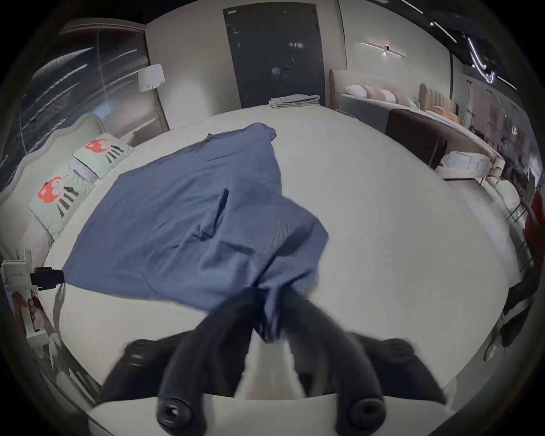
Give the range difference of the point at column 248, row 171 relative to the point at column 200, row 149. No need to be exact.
-5 inches
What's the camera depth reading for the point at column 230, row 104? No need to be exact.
85 inches
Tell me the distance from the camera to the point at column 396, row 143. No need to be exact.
14 inches
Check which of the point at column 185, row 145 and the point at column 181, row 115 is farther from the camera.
The point at column 181, row 115
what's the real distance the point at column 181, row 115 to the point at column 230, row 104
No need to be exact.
34 inches
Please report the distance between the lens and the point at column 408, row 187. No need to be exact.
8 inches
